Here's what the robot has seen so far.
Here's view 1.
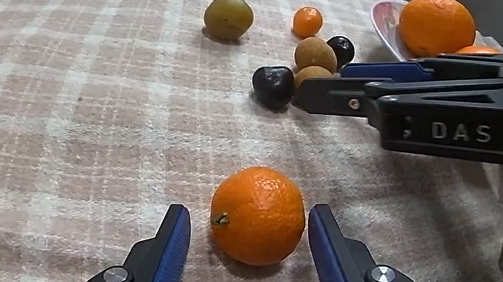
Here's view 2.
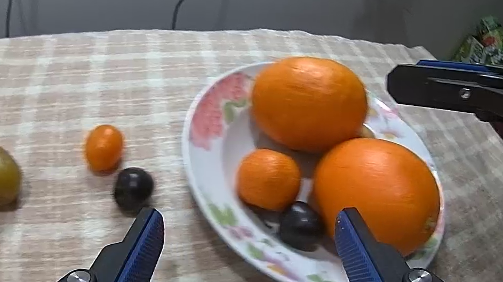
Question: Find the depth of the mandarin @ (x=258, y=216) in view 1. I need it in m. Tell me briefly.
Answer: Maybe 0.105 metres.

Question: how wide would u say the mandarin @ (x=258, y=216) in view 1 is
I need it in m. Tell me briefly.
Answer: Looks like 0.034 metres.

